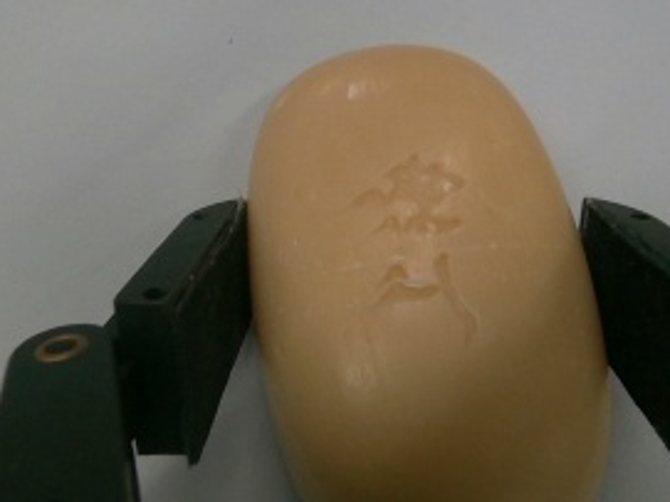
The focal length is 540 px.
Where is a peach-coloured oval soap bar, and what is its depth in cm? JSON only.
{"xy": [426, 322], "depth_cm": 7.0}
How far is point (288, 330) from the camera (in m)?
0.075
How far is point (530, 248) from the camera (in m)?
0.076
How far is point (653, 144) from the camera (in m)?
0.119
